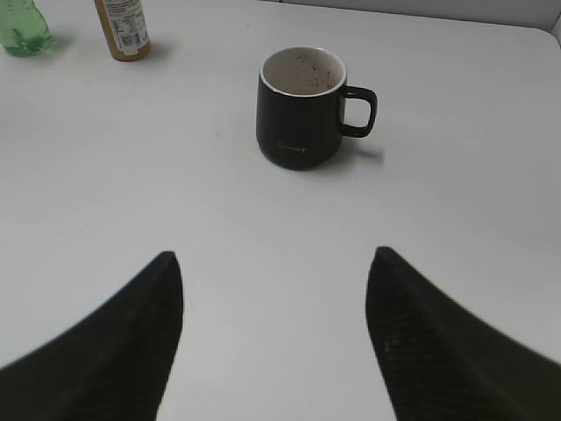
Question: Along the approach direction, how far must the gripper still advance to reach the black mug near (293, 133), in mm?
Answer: 281

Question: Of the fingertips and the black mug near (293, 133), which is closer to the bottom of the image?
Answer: the fingertips

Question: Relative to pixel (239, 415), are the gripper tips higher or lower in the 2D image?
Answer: higher

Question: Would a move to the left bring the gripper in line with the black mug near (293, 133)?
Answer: no

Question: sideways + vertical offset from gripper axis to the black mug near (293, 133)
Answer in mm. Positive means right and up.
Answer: [19, -39]

